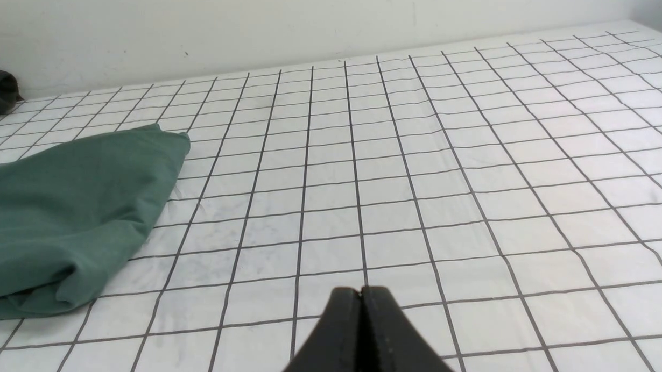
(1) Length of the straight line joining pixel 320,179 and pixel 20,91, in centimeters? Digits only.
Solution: 56.4
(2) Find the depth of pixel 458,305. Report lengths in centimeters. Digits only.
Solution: 30.1
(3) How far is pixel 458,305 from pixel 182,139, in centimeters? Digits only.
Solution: 31.3
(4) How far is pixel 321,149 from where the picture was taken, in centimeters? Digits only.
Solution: 49.6
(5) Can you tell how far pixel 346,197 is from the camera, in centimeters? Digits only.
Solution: 41.8
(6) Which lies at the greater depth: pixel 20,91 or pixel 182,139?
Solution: pixel 20,91
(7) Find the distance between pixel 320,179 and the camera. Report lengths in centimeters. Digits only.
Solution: 44.8
